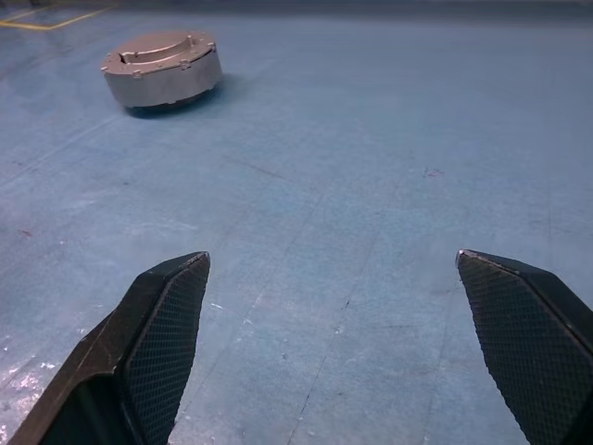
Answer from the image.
Question: Estimate the camera's range to the case at (164, 69). Answer in metres. Tell me briefly.
Answer: Maybe 0.274 meters.

Question: Between the case at (164, 69) and point (212, 112), how far is it, in metres? Tell me briefly.
Answer: Around 0.047 meters, point to point.

Question: Checking: how far is point (212, 112) from my camera right now, in metres? Tell me briefly.
Answer: Looks like 0.297 meters.

Question: How far would I have to move to get from point (296, 44) to point (393, 310) in a straight line, in metres? Tell me briefly.
Answer: 0.357 meters or so.

